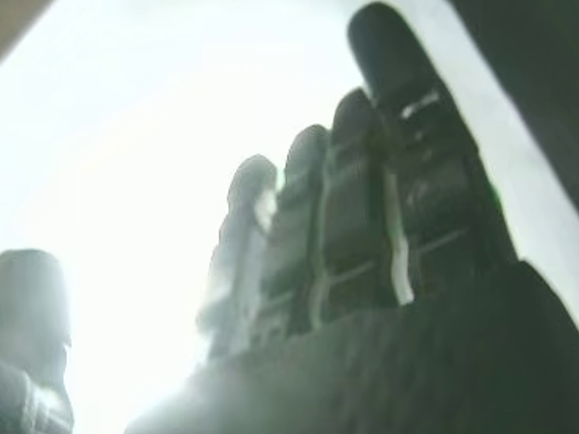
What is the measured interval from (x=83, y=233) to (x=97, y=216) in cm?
2.7

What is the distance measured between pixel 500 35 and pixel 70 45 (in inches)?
13.05

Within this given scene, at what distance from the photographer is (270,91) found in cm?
42.6

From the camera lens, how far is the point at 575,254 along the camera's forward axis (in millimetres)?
453

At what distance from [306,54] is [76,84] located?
0.647ft

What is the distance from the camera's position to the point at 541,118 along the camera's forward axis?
0.418 m

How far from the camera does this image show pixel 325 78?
41.7cm

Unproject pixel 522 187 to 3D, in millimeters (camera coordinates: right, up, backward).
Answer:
(184, 22, -440)

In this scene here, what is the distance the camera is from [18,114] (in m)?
0.465

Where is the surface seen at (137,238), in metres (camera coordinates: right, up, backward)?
(-0.148, -0.020, -0.496)

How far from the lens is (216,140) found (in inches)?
17.64

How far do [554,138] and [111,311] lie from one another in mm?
433

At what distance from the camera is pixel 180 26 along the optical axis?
418 mm

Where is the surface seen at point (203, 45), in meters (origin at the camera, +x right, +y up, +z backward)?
(-0.068, 0.134, -0.420)

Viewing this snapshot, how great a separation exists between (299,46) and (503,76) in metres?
0.150

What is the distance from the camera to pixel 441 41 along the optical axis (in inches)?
15.87

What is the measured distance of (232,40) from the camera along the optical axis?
41.7cm

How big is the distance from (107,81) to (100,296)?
22.2 centimetres
